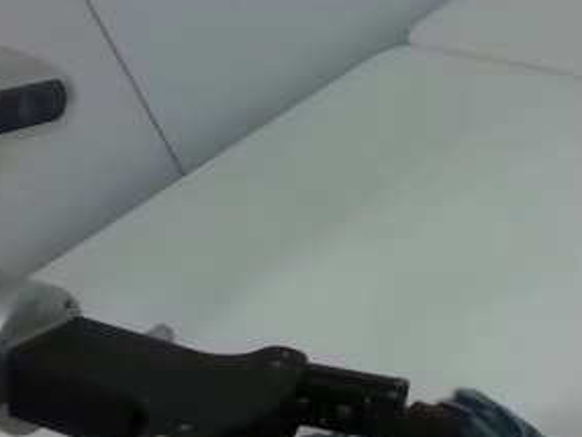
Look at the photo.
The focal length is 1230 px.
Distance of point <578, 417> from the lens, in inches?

Estimated at 19.7 inches.

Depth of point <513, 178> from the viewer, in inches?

Somewhere near 27.4 inches.

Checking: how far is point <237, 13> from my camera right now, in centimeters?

93.9 centimeters or so.

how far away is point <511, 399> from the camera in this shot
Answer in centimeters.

Approximately 52.9 centimeters.

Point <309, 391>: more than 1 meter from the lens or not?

no

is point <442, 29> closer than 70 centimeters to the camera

no

